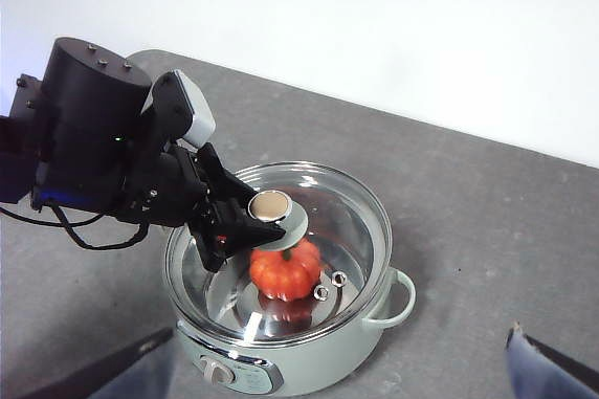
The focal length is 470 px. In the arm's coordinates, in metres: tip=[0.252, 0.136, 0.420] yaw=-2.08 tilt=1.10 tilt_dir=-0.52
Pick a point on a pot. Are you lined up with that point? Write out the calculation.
Pot: pixel (314, 361)
Going straight down, the gripper lands: below the picture
Error right in the picture: about -0.018 m
Error up in the picture: about 0.157 m
Picture right, in the arm's axes = (cos(yaw), sin(yaw)) = (cos(-2.08), sin(-2.08)) = (-0.487, -0.873)
Picture up, in the arm's axes = (-sin(yaw), cos(yaw)) = (0.873, -0.487)
Move = error right * picture right + error up * picture up = -0.018 * (-0.487, -0.873) + 0.157 * (0.873, -0.487) = (0.146, -0.061) m
New position = tip + move = (0.252, 0.136) + (0.146, -0.061) = (0.398, 0.075) m
Length of the move = sqrt(0.146^2 + (-0.061)^2) = 0.158 m
Lined up (within 0.02 m)? 0.158 >= 0.02, so no
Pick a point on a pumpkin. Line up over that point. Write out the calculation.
Pumpkin: pixel (286, 268)
Going straight down, the gripper lands: below the picture
Error right in the picture: about -0.053 m
Error up in the picture: about 0.260 m
Picture right, in the arm's axes = (cos(yaw), sin(yaw)) = (cos(-2.08), sin(-2.08)) = (-0.487, -0.873)
Picture up, in the arm's axes = (-sin(yaw), cos(yaw)) = (0.873, -0.487)
Move = error right * picture right + error up * picture up = -0.053 * (-0.487, -0.873) + 0.260 * (0.873, -0.487) = (0.253, -0.080) m
New position = tip + move = (0.252, 0.136) + (0.253, -0.080) = (0.505, 0.056) m
Length of the move = sqrt(0.253^2 + (-0.080)^2) = 0.265 m
Lined up before moving (within 0.02 m)? 0.265 >= 0.02, so no
